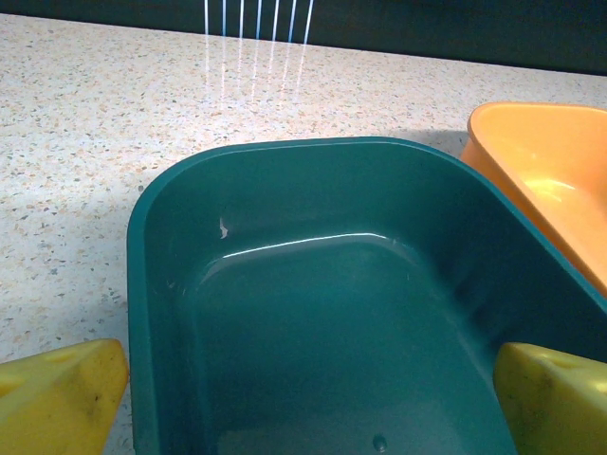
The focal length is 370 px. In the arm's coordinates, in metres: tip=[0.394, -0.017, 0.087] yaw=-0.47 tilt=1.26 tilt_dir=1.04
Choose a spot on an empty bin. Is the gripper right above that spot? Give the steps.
Empty bin: pixel (285, 148)
Going straight down, the gripper lands at: (276, 441)
Gap right in the image ≈ -0.011 m (measured parallel to the ground, though from here the point appears right of the landing spot)
Gap up in the image ≈ 0.105 m
Image right, in the arm's axes = (cos(yaw), sin(yaw)) = (cos(-0.47), sin(-0.47)) = (0.892, -0.453)
Image up, in the arm's axes = (-sin(yaw), cos(yaw)) = (0.453, 0.892)
Move = gap right · image right + gap up · image up = -0.011 · (0.892, -0.453) + 0.105 · (0.453, 0.892) = (0.038, 0.099) m
Target = tip + move = (0.394, -0.017) + (0.038, 0.099) = (0.432, 0.082) m
Distance to move = √(0.038² + 0.099²) = 0.106 m
Lined up (within 0.02 m)? 0.106 ≥ 0.02, so no
